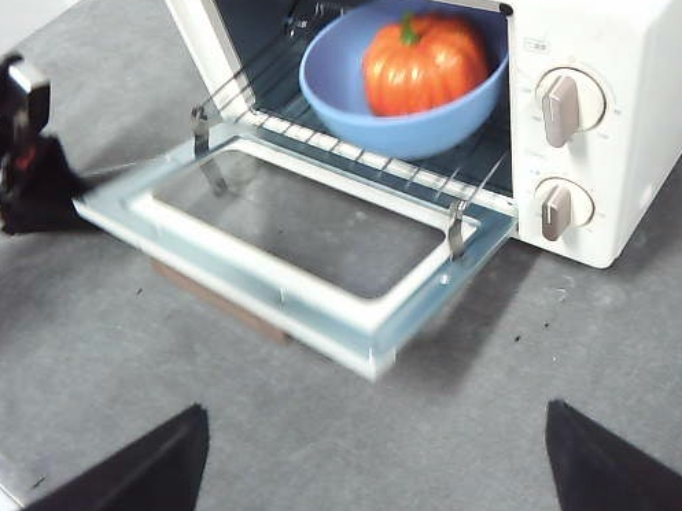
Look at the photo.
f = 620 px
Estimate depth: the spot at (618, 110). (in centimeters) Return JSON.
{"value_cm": 29.7}
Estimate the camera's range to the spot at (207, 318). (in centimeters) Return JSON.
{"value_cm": 47.2}
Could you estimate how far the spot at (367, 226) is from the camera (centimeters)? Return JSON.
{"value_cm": 49.8}
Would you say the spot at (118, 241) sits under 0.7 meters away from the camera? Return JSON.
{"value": true}
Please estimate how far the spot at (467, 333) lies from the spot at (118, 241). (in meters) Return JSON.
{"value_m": 0.317}
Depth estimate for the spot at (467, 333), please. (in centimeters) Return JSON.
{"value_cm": 41.1}
